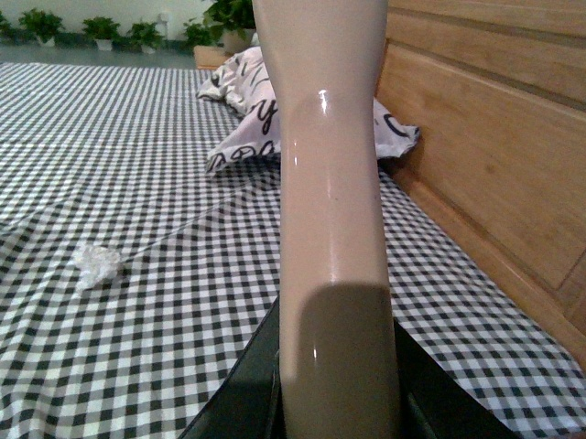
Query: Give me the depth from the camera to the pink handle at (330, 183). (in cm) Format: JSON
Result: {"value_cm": 8.0}
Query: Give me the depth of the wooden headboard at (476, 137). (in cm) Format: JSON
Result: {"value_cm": 56.2}
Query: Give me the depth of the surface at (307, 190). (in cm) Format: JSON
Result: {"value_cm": 8.2}
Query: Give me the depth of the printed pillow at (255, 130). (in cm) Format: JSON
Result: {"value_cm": 67.8}
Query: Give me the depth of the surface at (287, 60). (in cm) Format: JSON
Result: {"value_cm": 9.8}
